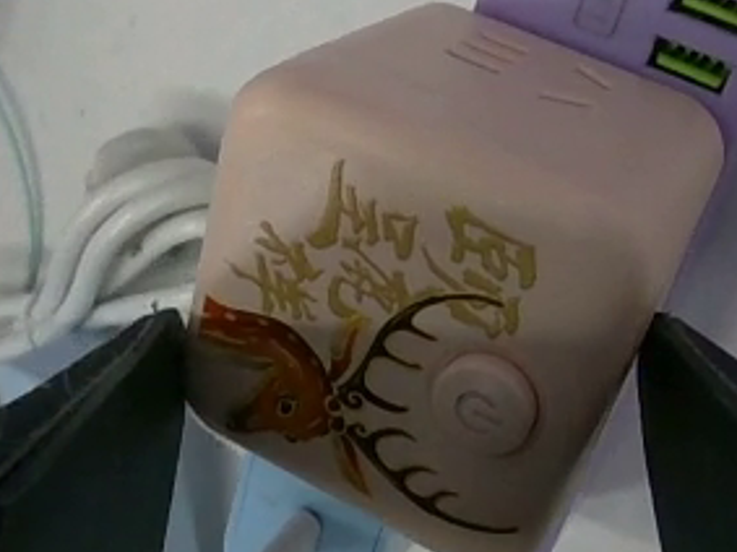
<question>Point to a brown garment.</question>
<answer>This image doesn't seem to have a brown garment in it.</answer>
<question>Find a beige cube plug. Give the pixel, then the depth in centimeters.</question>
<answer>[457, 308], 12.0 centimetres</answer>
